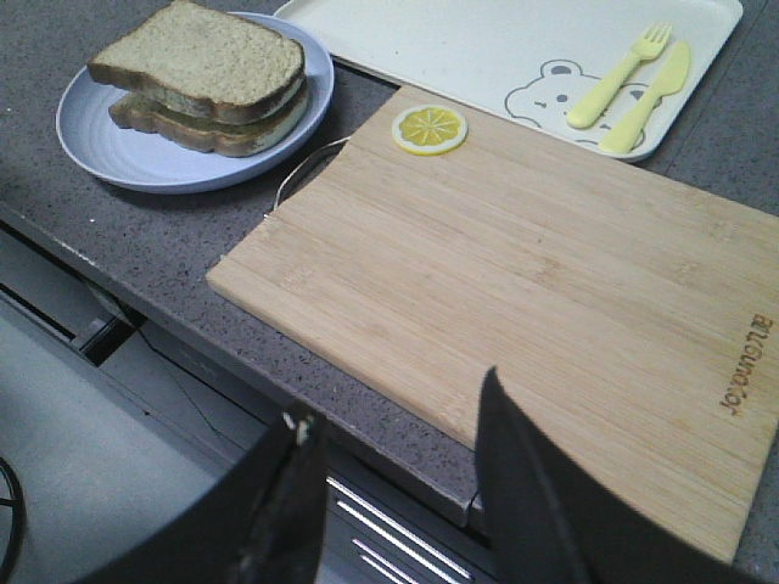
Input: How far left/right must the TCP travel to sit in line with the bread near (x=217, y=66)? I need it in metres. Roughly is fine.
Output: left: 0.14 metres
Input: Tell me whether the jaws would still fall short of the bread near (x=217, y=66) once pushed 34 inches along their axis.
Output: no
